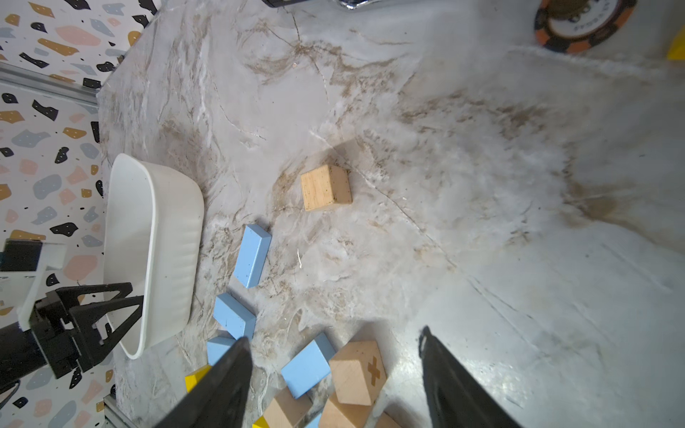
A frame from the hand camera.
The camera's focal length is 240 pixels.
### Would a sideways shift to the camera's left take the gripper toward or away from the poker chip at (569, 36)?
Away from.

### Imagine arms parked at each side of the frame. Which arm, left or right, would need to stretch more to reach the poker chip at (569, 36)?
Left.

### Pulling a blind down over this picture from the top, which disappears first: the blue block at (308, 369) or the wooden cube at (326, 192)?
The wooden cube.

